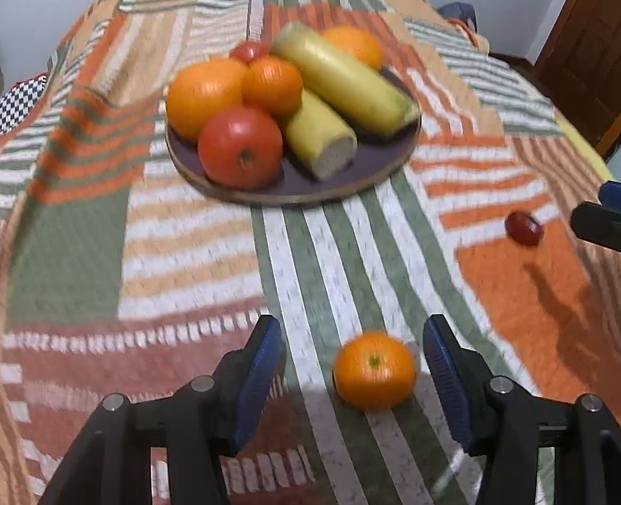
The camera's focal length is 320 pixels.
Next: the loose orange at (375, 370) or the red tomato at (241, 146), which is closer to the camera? the loose orange
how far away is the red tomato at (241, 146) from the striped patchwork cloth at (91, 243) about 0.119 m
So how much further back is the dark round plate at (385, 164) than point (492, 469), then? about 0.149 m
